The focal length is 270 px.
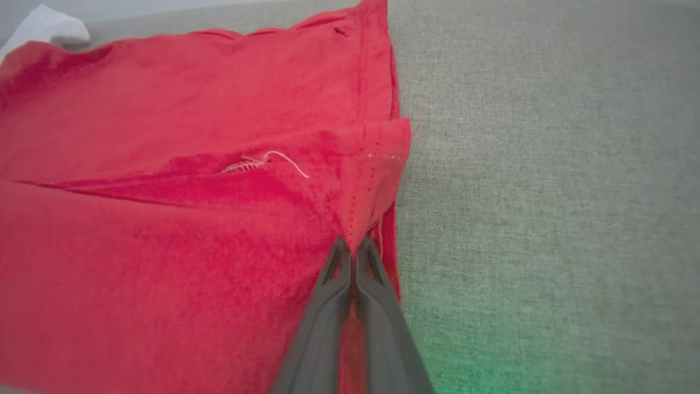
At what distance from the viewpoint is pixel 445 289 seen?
0.352 ft

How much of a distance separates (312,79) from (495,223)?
0.437 ft

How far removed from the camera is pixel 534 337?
0.10 meters

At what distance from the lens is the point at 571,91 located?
0.14 metres

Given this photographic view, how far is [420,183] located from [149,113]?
0.19 metres

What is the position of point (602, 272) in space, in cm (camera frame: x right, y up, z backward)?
(10.2, -3.1, -10.4)

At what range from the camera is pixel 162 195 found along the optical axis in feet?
0.47

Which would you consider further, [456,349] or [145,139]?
[145,139]

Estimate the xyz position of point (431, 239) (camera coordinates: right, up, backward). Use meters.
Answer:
(0.036, -0.019, -0.117)

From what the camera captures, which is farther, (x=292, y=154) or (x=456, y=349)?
(x=292, y=154)

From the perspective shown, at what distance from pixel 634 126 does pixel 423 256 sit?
12.7 cm

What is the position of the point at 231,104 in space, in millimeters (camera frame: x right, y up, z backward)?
(-75, 58, -171)

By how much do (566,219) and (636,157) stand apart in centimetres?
5.0

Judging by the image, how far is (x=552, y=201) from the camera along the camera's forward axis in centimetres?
11.9

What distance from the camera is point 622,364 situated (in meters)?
0.09

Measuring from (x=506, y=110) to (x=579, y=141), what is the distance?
3.8 cm

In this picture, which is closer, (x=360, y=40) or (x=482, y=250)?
(x=482, y=250)

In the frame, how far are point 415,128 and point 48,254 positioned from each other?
0.655 feet

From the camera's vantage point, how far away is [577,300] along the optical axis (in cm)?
10.1

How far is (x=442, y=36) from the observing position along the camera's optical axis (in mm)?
180

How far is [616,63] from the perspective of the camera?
0.15m
